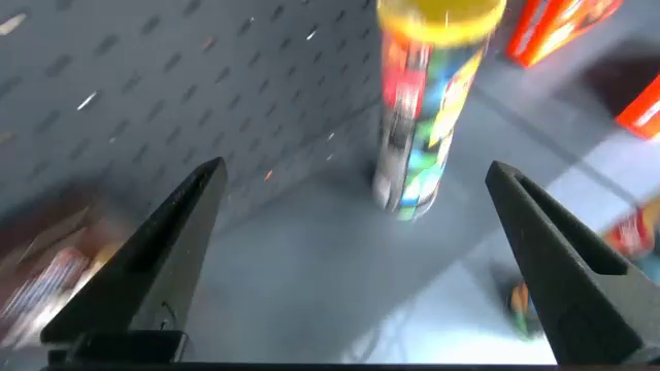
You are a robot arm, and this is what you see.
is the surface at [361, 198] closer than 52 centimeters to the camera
Yes

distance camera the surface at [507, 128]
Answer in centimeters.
37.2

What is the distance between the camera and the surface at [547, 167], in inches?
13.6

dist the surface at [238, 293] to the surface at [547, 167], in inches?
13.0

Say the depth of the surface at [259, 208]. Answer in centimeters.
34.0

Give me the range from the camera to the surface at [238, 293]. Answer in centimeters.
30.2

